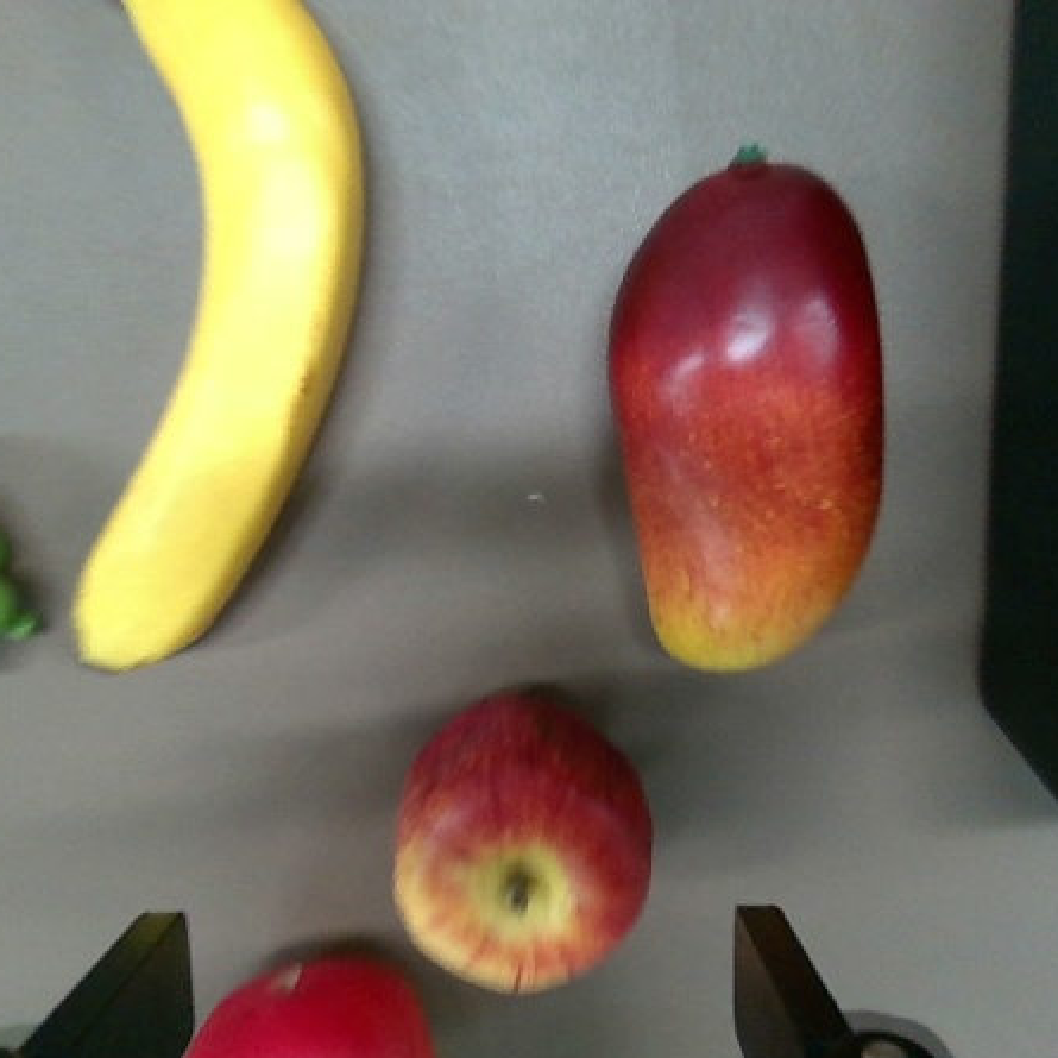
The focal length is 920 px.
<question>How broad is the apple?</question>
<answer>~6.4 cm</answer>
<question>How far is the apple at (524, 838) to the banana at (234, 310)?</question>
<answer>~14.2 cm</answer>
